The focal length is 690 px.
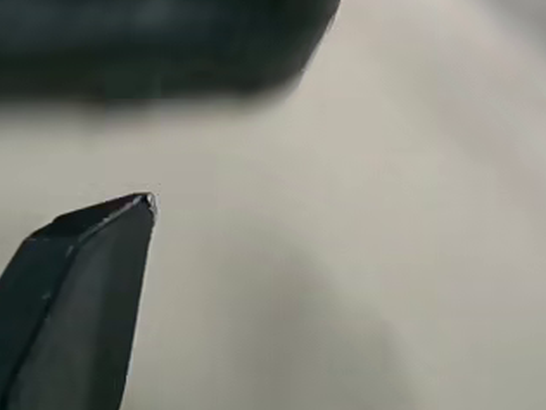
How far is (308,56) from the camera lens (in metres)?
0.202

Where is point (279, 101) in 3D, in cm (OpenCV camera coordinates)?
(0.2, -2.9, 19.2)

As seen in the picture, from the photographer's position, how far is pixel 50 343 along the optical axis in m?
0.069

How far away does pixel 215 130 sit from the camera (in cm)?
17.8

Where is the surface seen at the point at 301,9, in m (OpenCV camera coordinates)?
(0.008, -0.054, 0.188)

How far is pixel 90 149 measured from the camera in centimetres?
16.2

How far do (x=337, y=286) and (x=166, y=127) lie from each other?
0.194 feet

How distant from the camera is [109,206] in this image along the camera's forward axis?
0.302 ft

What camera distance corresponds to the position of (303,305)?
150mm

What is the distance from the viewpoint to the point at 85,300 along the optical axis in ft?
0.254

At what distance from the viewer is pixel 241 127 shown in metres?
0.181

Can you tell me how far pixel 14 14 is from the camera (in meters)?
0.159

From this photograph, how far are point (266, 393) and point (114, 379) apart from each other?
0.054 m

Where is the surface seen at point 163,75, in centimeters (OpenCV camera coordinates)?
(-2.8, -3.4, 17.9)
